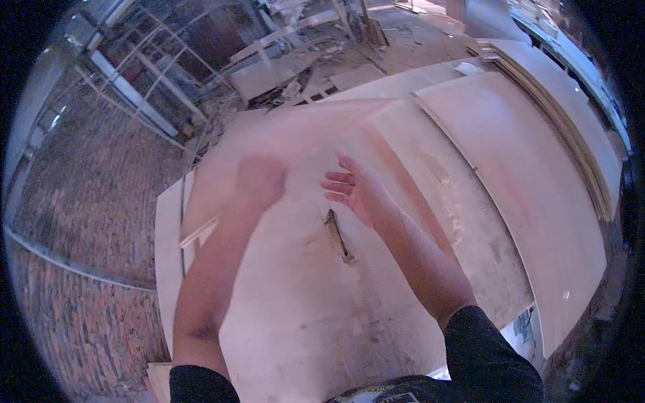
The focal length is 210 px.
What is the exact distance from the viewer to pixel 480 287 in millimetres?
445

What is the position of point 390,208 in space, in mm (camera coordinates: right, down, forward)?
(116, 8, 329)

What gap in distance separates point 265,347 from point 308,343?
154 mm

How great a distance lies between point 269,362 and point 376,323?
38.2 cm

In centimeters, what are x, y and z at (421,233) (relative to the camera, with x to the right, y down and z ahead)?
(16.6, 5.0, 30.9)

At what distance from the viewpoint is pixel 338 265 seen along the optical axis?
605 millimetres

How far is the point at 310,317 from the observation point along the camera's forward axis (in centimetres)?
56.5

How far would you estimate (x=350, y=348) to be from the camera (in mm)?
498

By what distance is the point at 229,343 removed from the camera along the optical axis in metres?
0.589

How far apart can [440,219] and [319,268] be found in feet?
1.351

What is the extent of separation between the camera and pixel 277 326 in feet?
1.908

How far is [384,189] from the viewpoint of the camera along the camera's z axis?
1.106ft

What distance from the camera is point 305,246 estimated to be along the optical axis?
65.5 centimetres

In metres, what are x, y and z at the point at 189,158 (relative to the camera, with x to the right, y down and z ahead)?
(-1.695, -0.587, 2.246)

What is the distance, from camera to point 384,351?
1.538 feet

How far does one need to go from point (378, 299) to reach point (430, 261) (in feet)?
0.974

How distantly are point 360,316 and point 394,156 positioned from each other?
1.831 ft
